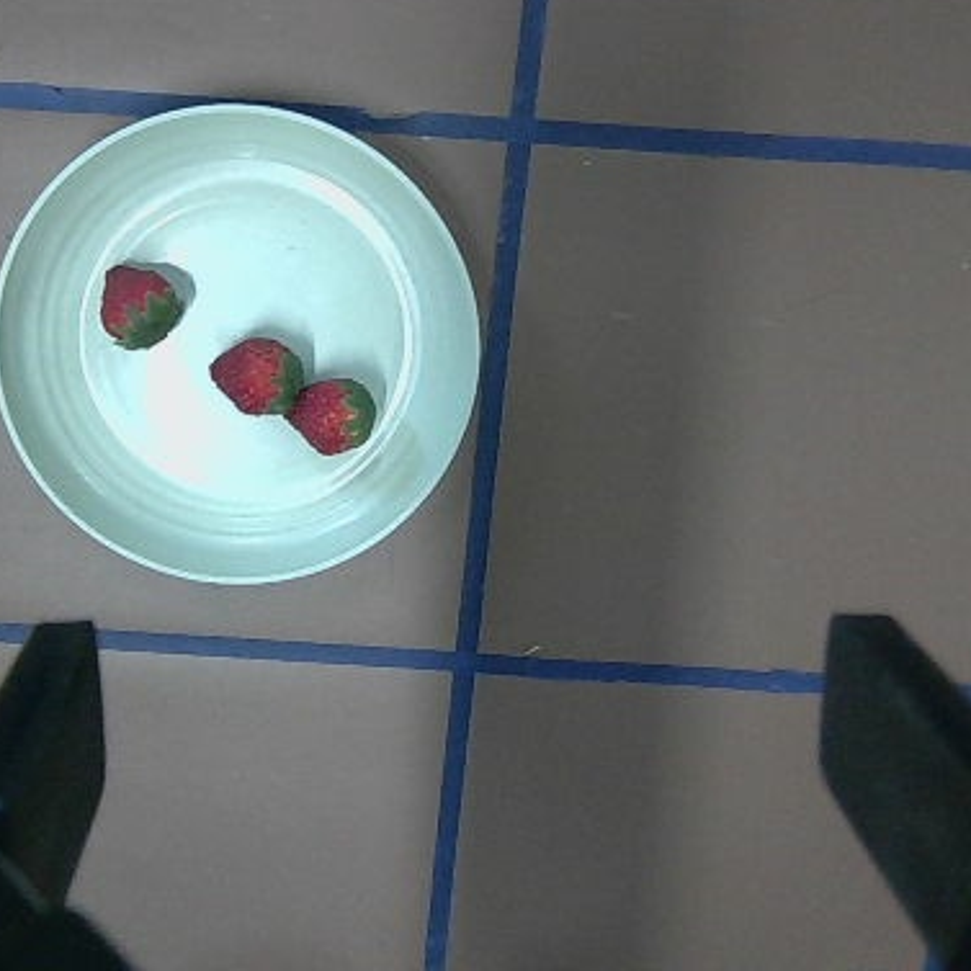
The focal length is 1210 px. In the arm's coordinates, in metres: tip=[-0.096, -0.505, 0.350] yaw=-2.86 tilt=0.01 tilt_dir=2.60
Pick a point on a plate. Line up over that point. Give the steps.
Plate: at (70, 457)
Spot straight below the gripper: (415, 270)
Gap right in the image ~ -0.144 m
Gap up in the image ~ -0.076 m
Image right, in the arm's axes = (cos(yaw), sin(yaw)) = (cos(-2.86), sin(-2.86)) = (-0.961, -0.278)
Image up, in the arm's axes = (-sin(yaw), cos(yaw)) = (0.278, -0.961)
Move = gap right * image right + gap up * image up = -0.144 * (-0.961, -0.278) + (-0.076) * (0.278, -0.961) = (0.117, 0.113) m
New position = tip + move = (-0.096, -0.505) + (0.117, 0.113) = (0.021, -0.392) m
Length of the move = sqrt(0.117**2 + 0.113**2) = 0.163 m
Lined up before the move (within 0.02 m)? 0.163 >= 0.02, so no
